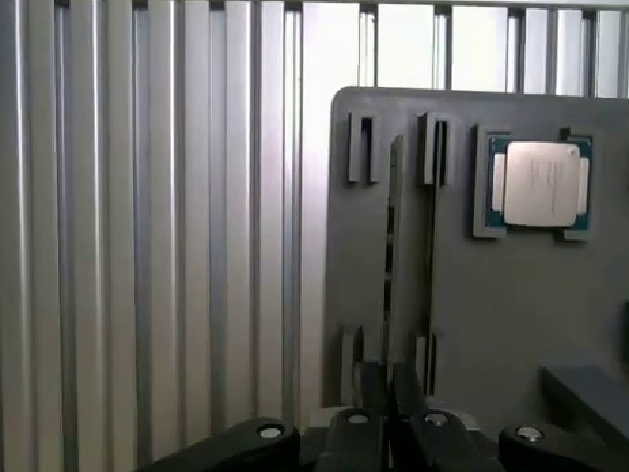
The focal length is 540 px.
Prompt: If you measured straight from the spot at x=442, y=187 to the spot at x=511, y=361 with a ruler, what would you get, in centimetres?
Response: Roughly 10.0cm.

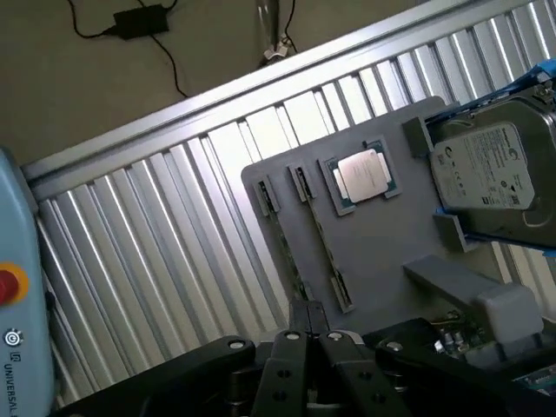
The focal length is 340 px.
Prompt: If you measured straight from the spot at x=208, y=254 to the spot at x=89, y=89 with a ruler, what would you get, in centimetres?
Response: Roughly 110.5cm.

